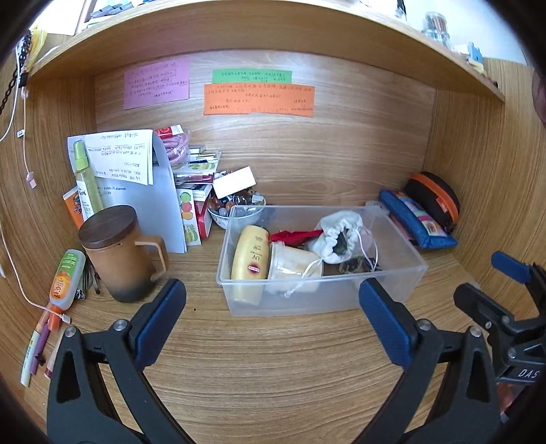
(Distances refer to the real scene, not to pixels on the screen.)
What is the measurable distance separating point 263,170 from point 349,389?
39.6 centimetres

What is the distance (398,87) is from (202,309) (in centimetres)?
56.1

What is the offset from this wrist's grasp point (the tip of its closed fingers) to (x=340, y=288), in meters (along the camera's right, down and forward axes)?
(0.076, 0.040, 0.087)

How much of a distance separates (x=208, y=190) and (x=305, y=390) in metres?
0.317

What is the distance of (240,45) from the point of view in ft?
0.849

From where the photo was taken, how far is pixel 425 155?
0.417 meters

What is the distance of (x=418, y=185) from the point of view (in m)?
0.384

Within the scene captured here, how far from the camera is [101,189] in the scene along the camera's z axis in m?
0.267

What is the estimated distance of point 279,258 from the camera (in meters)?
0.241

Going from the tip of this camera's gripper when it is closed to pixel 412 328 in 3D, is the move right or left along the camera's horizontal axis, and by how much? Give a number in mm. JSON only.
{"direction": "right", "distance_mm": 55}

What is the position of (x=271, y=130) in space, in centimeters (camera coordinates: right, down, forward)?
(-0.2, -17.4, 37.8)

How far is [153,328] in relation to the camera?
0.066 metres

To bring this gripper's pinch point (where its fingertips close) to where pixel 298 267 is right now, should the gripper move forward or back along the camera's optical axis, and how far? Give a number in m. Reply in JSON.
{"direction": "forward", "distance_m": 0.111}

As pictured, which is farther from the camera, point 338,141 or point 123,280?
point 338,141

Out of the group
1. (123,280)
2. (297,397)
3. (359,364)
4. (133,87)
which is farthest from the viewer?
(133,87)

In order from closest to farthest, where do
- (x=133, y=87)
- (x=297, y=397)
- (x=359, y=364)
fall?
(x=297, y=397) → (x=359, y=364) → (x=133, y=87)

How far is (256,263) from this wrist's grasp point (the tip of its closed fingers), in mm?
131

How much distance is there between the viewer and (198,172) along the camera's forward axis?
29.4 cm

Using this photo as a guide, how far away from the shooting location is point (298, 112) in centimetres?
36.3

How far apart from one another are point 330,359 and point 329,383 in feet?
0.102

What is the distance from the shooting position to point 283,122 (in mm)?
371

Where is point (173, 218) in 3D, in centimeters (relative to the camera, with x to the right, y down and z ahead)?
(-15.9, -0.5, 31.2)

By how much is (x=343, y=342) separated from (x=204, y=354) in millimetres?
163

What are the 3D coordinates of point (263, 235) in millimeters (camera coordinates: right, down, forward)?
(-13, 19, 281)

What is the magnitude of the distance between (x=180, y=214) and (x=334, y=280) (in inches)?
9.74

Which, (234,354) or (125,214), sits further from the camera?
(125,214)

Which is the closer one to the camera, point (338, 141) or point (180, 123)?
point (180, 123)
